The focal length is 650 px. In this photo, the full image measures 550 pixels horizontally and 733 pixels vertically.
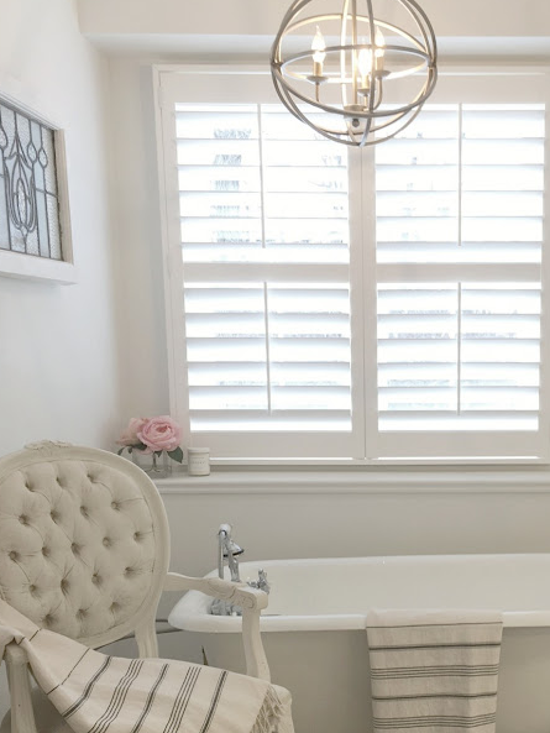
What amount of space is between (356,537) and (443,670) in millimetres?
755

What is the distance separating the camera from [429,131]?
240cm

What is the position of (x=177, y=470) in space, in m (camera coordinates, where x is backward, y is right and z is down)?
(-2.60, -0.39, 0.41)

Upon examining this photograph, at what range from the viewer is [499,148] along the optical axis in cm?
238

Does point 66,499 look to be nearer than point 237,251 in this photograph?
Yes

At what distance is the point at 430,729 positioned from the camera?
170 cm

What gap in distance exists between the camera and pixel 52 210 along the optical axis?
6.41ft

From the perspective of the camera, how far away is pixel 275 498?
95.0 inches

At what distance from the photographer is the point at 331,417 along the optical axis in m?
2.50

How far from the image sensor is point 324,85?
2420mm

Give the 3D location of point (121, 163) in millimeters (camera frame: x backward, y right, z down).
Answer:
(-2558, -601, -795)

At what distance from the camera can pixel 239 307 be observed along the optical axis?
2.48 m

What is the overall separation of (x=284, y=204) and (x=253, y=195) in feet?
0.39

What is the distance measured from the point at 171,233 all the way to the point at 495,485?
60.0 inches

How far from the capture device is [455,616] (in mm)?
1691

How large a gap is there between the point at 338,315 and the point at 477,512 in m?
0.90

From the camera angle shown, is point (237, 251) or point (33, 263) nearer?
point (33, 263)

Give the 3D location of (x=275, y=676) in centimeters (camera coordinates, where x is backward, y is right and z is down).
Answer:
(-178, 0, 85)

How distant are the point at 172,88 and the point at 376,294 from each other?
108 centimetres

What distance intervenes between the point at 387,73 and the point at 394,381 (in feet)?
4.81

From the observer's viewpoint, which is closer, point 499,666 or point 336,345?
point 499,666
